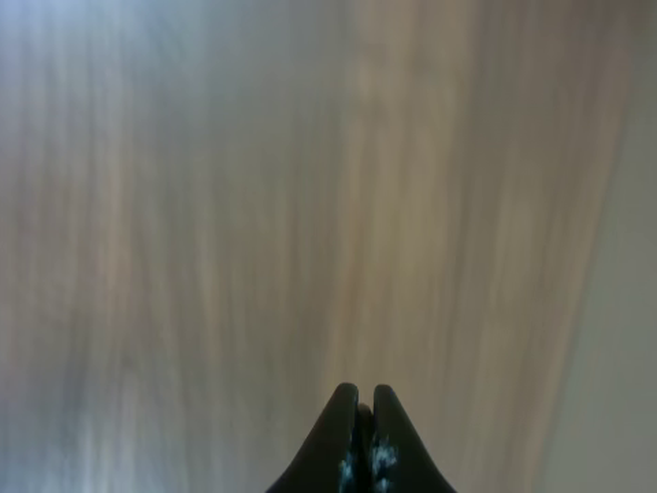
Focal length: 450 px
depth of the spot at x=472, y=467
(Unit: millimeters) 483 mm
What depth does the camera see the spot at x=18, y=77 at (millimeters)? 180 mm
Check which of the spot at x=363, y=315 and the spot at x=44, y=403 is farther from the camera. The spot at x=363, y=315
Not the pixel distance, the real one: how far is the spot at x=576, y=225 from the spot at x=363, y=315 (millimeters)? 305 mm
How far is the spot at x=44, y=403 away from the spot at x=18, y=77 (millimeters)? 143 mm
